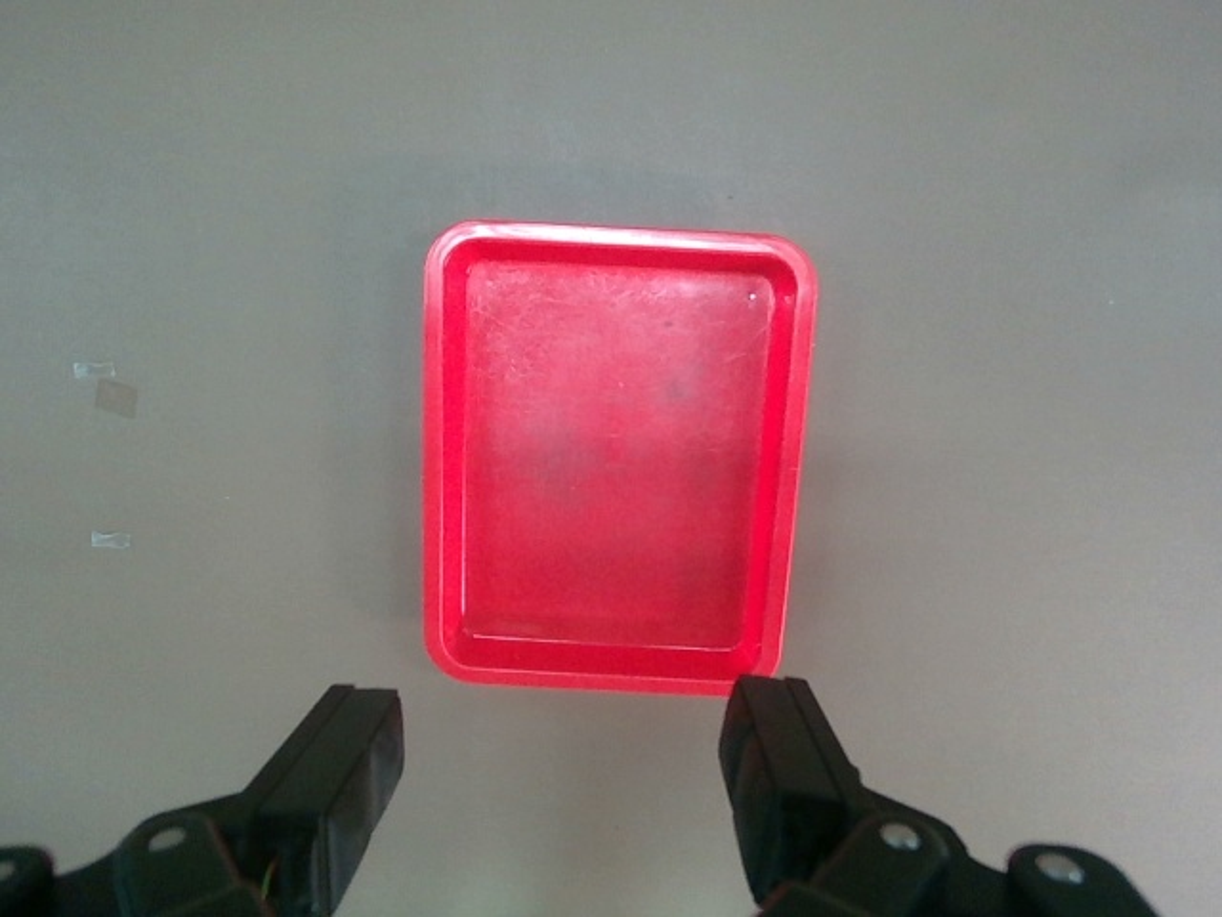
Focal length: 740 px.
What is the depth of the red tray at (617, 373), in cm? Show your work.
Actual span: about 33.1 cm
Edges: (600, 687), (623, 229)
Apparent span = sqrt((623 - 600)^2 + (687 - 229)^2) = 459 px
Depth = focal length * actual span / apparent span = 740 * 33.1 / 459 = 53.4 cm
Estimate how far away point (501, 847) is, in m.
0.612
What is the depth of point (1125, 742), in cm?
58.3
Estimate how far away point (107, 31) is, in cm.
49.8
